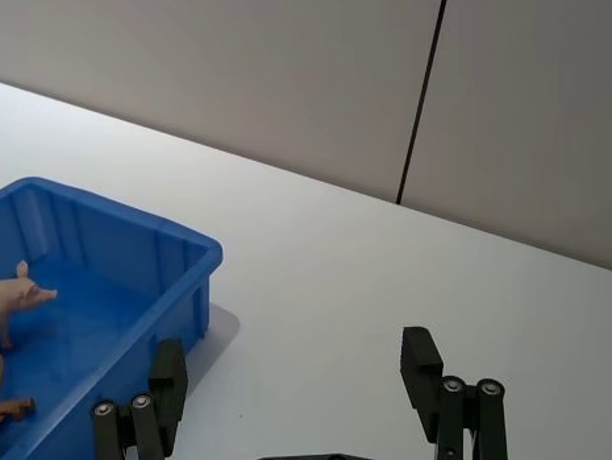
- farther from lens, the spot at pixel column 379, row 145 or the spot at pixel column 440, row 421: The spot at pixel column 379, row 145.
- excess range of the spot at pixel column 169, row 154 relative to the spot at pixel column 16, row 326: 22 cm.
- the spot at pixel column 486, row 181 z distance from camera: 49 cm.
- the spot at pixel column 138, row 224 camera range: 35 cm.
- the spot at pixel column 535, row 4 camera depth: 40 cm.
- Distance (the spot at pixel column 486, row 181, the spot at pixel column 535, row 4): 16 cm.
